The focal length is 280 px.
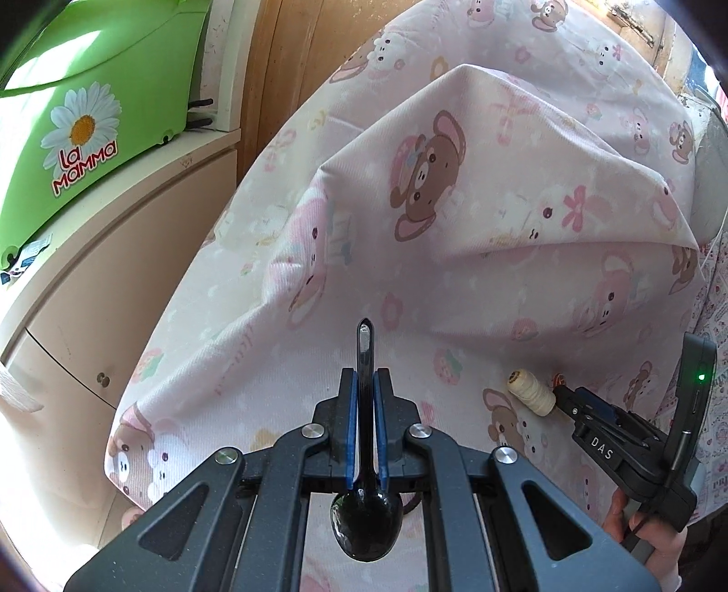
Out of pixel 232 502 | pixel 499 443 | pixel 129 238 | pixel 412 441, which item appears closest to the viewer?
pixel 232 502

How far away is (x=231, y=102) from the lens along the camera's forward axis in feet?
1.03

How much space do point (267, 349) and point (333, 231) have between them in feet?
0.29

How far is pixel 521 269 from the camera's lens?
18.9 cm

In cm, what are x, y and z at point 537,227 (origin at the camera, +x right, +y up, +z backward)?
(11.5, 5.0, -15.2)

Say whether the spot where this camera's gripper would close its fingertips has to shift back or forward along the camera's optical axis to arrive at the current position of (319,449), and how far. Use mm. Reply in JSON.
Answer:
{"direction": "back", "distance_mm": 55}

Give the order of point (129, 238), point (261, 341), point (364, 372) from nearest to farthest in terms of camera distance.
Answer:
point (364, 372) < point (261, 341) < point (129, 238)

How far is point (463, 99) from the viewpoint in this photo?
0.15 meters

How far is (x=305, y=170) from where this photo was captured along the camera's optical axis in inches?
8.24

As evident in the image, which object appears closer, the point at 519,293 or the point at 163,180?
the point at 519,293

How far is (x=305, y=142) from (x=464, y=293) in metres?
0.18

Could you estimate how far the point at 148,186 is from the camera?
25.2 centimetres

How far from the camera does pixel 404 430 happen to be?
3.23 inches

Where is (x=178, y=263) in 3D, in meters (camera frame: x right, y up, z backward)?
(-0.300, 0.065, -0.380)

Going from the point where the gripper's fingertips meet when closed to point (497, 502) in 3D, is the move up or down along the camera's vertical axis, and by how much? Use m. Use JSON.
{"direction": "down", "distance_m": 0.018}

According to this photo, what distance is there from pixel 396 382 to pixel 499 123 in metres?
0.20

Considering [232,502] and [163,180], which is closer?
[232,502]

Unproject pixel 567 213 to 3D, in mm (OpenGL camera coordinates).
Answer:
(131, 58, -136)

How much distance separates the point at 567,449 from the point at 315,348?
9.85 inches

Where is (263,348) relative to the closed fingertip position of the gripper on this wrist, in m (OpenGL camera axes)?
(-0.060, 0.008, -0.030)

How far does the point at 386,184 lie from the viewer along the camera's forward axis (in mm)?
173

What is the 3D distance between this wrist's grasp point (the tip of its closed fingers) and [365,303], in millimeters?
85

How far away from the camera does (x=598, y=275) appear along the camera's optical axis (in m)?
0.15

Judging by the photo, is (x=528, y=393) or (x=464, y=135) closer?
(x=464, y=135)

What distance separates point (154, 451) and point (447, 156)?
27.3 cm

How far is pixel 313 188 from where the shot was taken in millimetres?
161

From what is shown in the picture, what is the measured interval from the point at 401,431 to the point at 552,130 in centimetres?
18.8
